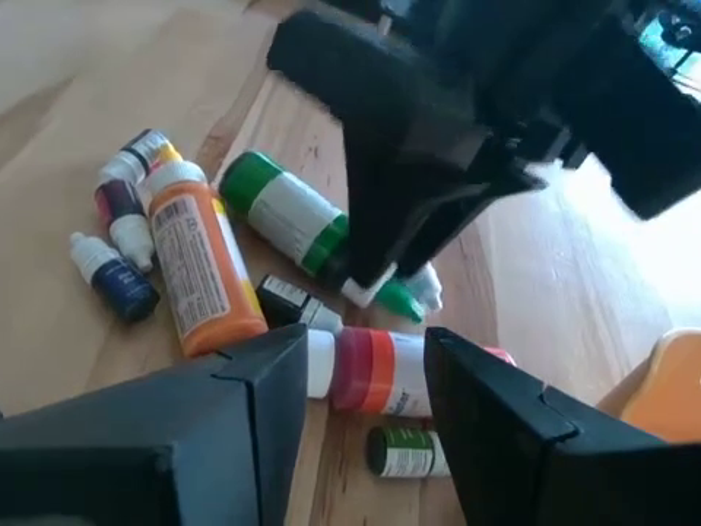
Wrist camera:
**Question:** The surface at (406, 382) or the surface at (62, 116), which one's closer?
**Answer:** surface at (406, 382)

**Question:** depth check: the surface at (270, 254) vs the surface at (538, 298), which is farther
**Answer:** surface at (538, 298)

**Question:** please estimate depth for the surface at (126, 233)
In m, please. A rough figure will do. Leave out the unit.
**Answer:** 0.21

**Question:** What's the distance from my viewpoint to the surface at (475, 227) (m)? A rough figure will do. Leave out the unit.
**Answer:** 0.32

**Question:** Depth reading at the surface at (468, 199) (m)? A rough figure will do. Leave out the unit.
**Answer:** 0.22

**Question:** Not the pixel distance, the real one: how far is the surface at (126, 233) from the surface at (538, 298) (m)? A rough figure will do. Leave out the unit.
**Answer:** 0.23

